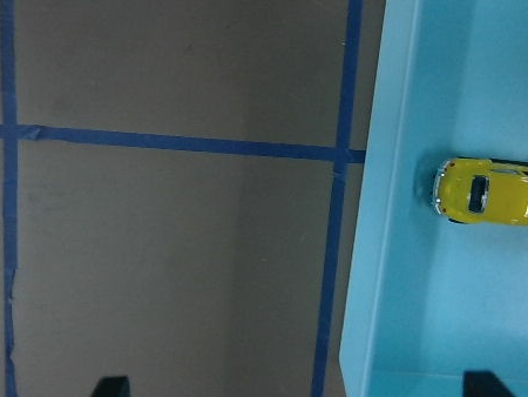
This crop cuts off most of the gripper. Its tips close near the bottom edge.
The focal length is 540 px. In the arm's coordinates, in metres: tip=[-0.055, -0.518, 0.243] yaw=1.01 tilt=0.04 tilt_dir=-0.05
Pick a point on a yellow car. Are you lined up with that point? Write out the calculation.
Yellow car: at (512, 193)
Spot straight below the gripper: (263, 223)
Offset right in the picture ≈ 0.167 m
Offset up in the picture ≈ 0.027 m
Picture right, in the arm's axes = (cos(yaw), sin(yaw)) = (cos(1.01), sin(1.01)) = (0.532, 0.847)
Picture up, in the arm's axes = (-sin(yaw), cos(yaw)) = (-0.847, 0.532)
Move = offset right × picture right + offset up × picture up = 0.167 × (0.532, 0.847) + 0.027 × (-0.847, 0.532) = (0.066, 0.156) m
Target = tip + move = (-0.055, -0.518) + (0.066, 0.156) = (0.011, -0.362) m
Distance to move = √(0.066² + 0.156²) = 0.169 m
Lined up (within 0.02 m)? 0.169 ≥ 0.02, so no
